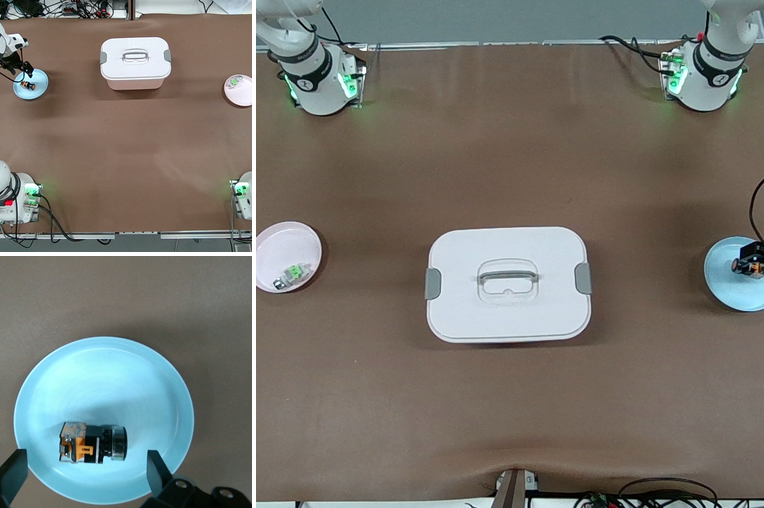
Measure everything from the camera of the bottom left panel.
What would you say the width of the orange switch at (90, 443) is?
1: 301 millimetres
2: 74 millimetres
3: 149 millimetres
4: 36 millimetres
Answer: 4: 36 millimetres
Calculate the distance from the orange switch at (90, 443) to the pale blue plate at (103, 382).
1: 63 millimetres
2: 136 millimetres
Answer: 1: 63 millimetres
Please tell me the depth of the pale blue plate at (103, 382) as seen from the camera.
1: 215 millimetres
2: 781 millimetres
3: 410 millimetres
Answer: 1: 215 millimetres
